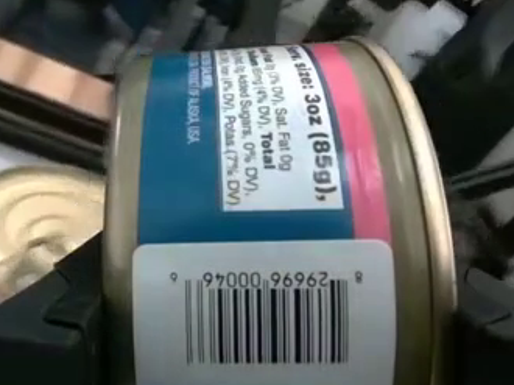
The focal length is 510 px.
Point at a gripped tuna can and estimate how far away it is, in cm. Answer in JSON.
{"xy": [281, 284], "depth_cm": 6.5}
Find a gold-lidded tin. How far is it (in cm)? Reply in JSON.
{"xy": [405, 155], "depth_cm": 7.0}
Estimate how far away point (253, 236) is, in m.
0.066
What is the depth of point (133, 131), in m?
0.077
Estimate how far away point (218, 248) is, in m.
0.066
